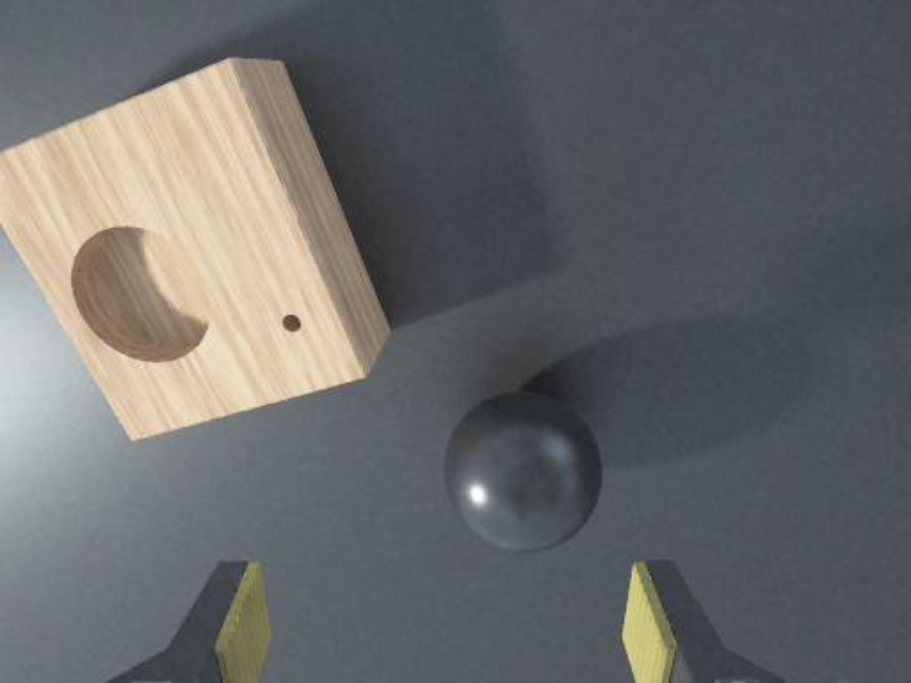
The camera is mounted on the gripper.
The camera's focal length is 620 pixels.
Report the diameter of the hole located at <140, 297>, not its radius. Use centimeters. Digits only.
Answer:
3
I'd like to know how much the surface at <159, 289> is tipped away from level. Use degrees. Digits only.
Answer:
0
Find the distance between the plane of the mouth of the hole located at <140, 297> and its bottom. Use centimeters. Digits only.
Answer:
1
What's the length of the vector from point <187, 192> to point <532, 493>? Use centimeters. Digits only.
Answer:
10
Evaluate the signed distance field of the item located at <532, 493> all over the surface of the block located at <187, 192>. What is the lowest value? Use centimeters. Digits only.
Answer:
3
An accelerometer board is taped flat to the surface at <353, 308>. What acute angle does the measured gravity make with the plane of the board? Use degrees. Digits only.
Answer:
0
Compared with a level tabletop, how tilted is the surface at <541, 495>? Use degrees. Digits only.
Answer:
22
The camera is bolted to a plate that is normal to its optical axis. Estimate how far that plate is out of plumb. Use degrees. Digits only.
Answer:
66
